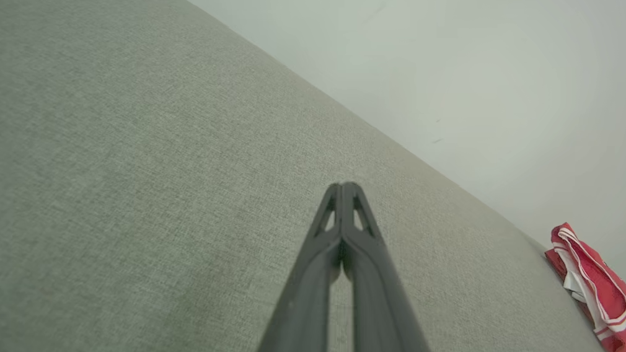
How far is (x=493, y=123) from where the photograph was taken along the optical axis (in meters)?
0.58

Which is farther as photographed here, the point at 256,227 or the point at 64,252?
the point at 256,227

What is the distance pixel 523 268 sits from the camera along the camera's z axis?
0.38m

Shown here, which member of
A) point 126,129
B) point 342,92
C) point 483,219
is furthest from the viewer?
point 342,92

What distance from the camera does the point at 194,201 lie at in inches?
6.90

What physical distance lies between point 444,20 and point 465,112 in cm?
18.4

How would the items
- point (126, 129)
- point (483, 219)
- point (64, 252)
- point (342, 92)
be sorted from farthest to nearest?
point (342, 92)
point (483, 219)
point (126, 129)
point (64, 252)

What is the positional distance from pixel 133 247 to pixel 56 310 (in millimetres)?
35

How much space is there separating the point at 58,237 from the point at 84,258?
1.4 cm

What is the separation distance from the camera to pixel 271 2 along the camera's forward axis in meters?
0.51

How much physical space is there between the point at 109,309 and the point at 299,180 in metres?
0.14

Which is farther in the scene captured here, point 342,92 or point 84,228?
point 342,92

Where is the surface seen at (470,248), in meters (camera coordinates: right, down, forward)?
(0.170, 0.079, 0.318)

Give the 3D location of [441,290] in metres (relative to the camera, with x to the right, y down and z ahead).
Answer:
(0.104, 0.093, 0.240)

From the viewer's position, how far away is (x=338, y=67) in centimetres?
55.8

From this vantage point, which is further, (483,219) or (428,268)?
(483,219)

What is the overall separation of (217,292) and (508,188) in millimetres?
712

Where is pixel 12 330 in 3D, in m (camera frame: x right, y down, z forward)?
(-0.107, 0.055, 0.110)

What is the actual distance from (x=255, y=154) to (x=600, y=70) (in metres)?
0.67

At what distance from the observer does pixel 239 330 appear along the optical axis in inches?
5.80

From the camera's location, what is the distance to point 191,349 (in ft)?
0.44

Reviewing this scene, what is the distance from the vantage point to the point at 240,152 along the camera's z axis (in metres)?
0.22

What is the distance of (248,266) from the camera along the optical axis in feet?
0.55
